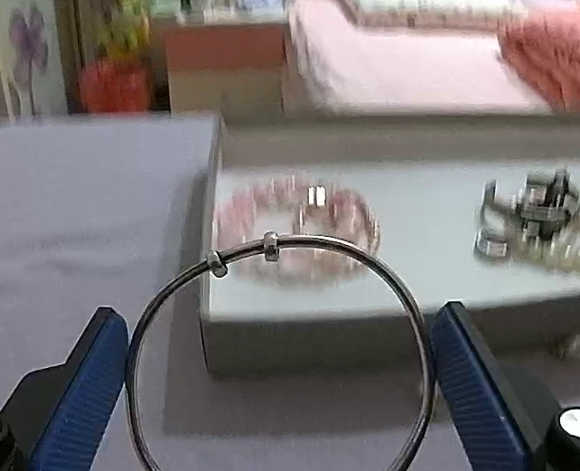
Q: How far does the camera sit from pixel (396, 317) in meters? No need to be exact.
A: Approximately 0.2 metres.
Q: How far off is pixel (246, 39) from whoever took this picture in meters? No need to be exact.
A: Approximately 1.9 metres.
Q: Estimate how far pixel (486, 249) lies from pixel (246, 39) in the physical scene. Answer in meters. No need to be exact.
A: Approximately 1.7 metres.
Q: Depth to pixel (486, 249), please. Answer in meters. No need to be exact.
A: Approximately 0.3 metres.
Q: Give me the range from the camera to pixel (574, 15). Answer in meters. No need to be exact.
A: Approximately 1.2 metres.
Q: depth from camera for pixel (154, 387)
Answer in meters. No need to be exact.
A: Approximately 0.2 metres.
